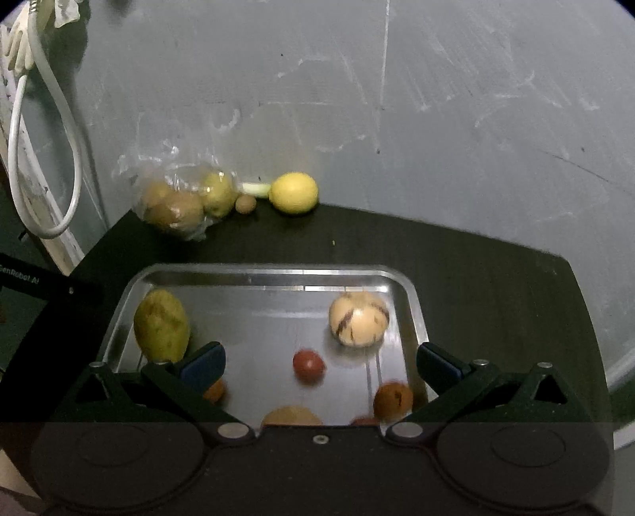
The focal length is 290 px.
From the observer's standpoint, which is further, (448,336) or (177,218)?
(177,218)

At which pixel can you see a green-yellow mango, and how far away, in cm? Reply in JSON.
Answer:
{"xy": [161, 323], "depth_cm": 21.0}

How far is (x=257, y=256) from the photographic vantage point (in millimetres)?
333

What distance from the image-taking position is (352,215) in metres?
0.386

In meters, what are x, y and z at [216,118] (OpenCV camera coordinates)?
(-0.131, -0.203, 0.347)

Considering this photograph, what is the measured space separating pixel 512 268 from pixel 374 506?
0.375 metres

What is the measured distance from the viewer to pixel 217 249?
0.345 metres

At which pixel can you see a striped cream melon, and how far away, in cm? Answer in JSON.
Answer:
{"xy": [358, 319], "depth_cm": 22.8}

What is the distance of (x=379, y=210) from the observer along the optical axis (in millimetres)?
388

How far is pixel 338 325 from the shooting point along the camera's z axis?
9.30 inches

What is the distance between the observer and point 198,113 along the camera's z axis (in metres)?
0.346

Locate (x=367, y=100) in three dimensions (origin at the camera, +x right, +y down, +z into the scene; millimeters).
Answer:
(61, -190, 291)

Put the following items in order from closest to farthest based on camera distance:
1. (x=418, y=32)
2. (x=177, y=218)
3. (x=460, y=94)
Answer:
(x=418, y=32) → (x=460, y=94) → (x=177, y=218)

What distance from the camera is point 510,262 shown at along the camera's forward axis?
1.058 ft

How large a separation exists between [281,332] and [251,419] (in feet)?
0.281

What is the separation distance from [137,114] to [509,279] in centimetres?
57.7

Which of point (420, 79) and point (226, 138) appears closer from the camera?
point (420, 79)

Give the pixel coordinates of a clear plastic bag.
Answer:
(174, 206)

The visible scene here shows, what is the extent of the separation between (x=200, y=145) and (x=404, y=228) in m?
0.309

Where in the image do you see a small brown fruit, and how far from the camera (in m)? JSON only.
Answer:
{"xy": [245, 205], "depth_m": 0.375}

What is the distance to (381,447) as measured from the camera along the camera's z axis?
0.049 m

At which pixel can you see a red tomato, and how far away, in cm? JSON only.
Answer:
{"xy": [308, 364], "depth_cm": 22.2}

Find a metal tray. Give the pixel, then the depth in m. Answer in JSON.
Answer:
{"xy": [408, 302], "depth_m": 0.270}
